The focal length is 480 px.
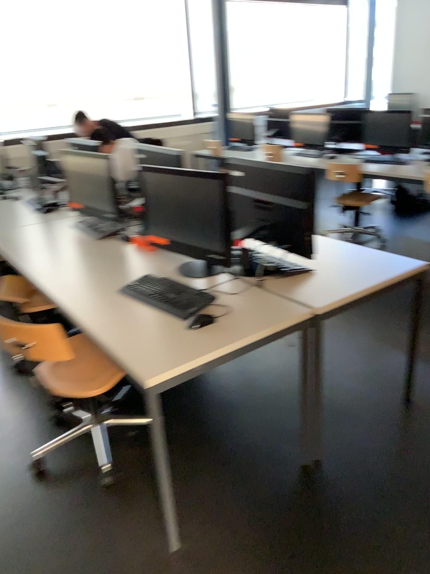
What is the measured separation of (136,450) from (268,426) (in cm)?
63

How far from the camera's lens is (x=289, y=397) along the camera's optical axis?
97.8 inches

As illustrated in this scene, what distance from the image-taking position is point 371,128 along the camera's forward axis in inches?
180

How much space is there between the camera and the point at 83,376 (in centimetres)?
205

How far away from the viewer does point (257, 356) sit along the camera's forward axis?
278 centimetres

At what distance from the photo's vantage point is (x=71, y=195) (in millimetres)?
2992

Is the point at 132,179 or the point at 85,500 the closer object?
the point at 85,500

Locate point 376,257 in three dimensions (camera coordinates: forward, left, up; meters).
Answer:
(2.33, -0.79, 0.11)

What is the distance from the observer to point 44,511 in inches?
74.3

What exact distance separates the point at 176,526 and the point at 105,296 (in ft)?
3.08

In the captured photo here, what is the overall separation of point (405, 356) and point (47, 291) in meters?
1.97

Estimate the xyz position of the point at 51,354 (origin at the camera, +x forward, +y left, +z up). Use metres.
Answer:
(2.17, 0.74, -0.33)

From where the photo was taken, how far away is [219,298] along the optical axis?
75.4 inches

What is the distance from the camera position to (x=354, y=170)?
14.3 ft

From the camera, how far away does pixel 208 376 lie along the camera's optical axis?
266 cm

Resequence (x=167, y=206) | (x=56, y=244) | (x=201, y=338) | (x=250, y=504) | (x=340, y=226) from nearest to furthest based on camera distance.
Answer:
(x=201, y=338) < (x=250, y=504) < (x=167, y=206) < (x=56, y=244) < (x=340, y=226)

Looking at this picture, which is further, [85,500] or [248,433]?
[248,433]

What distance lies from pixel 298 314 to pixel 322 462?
72 centimetres

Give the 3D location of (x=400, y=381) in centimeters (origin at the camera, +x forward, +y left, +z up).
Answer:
(252, -99, -53)

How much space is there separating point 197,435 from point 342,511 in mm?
736

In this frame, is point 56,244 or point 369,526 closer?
point 369,526

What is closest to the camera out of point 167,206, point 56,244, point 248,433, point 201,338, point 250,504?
point 201,338

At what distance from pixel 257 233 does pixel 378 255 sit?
67 centimetres
